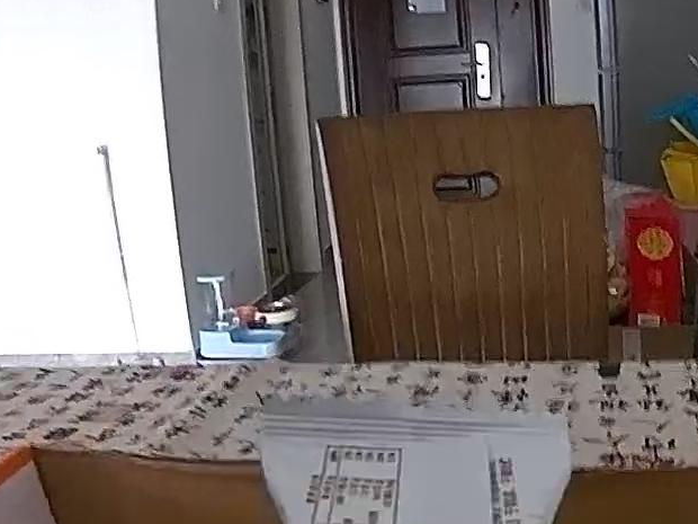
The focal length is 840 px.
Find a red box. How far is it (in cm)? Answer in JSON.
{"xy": [655, 234], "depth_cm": 180.1}
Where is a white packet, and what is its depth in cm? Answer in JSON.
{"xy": [418, 518], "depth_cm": 13.3}
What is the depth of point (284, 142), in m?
3.833
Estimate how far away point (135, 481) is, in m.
0.352
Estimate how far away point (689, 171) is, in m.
2.442
